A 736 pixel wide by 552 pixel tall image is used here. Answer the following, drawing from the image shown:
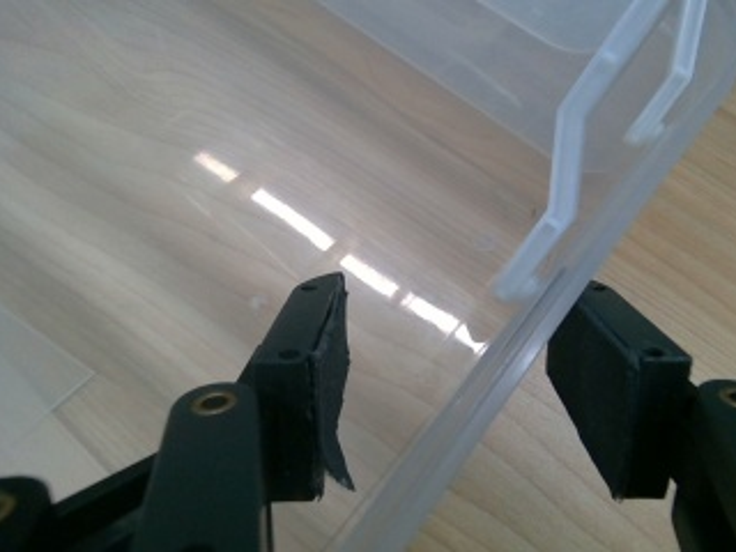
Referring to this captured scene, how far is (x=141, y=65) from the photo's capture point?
0.24m

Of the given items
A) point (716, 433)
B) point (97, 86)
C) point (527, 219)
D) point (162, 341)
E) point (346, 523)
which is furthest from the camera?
point (97, 86)

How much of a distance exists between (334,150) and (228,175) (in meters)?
0.05

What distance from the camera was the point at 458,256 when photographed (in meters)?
0.20

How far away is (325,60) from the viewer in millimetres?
245

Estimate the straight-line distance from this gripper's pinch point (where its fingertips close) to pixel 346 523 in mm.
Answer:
79

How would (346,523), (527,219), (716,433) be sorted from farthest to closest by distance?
(527,219)
(346,523)
(716,433)

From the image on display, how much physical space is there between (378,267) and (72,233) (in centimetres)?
11.5

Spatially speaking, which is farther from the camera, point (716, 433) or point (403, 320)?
point (403, 320)

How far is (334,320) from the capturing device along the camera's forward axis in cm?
8.5

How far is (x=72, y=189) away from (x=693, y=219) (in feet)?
0.85

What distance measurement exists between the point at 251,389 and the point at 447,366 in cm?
11.7

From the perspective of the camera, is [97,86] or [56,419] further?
[97,86]

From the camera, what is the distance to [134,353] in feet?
0.57

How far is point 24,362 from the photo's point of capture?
0.568ft

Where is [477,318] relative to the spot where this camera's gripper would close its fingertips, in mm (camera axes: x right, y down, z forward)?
(23, 10, 75)

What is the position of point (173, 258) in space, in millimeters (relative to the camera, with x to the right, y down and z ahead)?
(-72, -6, 192)

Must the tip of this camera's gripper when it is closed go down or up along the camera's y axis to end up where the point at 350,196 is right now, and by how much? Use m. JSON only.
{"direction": "up", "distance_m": 0.039}

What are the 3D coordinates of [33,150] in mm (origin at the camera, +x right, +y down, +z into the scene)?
(-134, -51, 212)

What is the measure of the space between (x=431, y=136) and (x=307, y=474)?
182mm

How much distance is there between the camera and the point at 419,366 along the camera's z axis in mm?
176

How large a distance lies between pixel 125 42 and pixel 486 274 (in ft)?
0.65

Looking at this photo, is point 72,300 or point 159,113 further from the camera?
point 159,113

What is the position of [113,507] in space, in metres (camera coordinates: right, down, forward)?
(-0.031, 0.028, 0.063)

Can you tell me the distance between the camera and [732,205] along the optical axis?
0.706 feet

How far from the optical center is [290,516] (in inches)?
5.88

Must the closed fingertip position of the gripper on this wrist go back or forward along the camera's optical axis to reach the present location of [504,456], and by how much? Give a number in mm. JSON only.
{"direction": "forward", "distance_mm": 52}
